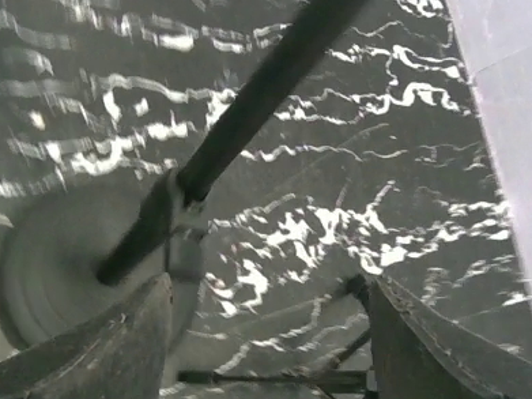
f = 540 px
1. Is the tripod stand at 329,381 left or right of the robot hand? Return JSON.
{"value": "right"}
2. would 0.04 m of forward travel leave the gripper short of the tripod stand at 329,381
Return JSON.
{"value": true}
